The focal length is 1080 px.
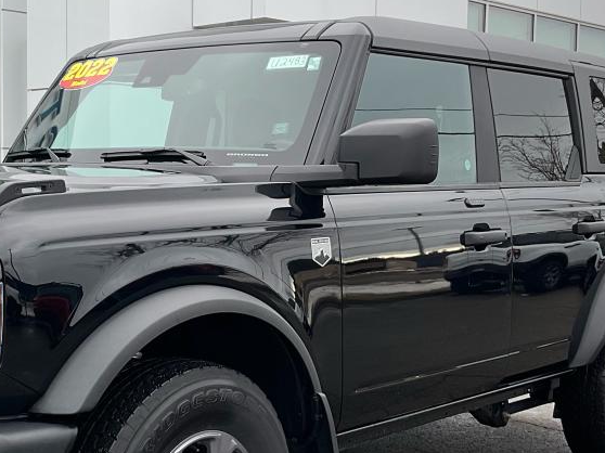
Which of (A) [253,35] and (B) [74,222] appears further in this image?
(A) [253,35]

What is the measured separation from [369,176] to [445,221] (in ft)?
2.35

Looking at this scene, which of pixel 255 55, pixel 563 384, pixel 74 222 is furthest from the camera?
pixel 563 384

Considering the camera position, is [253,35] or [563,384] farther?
[563,384]

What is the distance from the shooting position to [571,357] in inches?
189

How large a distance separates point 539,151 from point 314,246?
5.63 ft

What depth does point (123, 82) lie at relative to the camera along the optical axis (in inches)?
168

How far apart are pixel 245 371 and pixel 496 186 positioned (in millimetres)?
1491

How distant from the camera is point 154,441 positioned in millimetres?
2788

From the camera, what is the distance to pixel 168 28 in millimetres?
11878

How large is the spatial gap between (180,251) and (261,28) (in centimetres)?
143

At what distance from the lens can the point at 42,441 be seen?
2.54 metres

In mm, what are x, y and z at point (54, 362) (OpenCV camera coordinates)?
(-618, 339, 2638)

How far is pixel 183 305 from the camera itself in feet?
9.54

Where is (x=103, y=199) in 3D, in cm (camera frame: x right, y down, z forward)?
(-54, -7, 289)

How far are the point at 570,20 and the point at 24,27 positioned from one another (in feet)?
39.5

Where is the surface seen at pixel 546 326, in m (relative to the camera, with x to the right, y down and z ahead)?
(1.00, 0.42, 4.57)

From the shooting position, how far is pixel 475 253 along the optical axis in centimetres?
412

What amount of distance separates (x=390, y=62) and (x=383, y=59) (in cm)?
4

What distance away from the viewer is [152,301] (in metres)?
2.89

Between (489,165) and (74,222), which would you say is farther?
(489,165)

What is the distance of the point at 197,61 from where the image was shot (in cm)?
410

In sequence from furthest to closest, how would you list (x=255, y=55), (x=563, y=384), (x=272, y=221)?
(x=563, y=384)
(x=255, y=55)
(x=272, y=221)
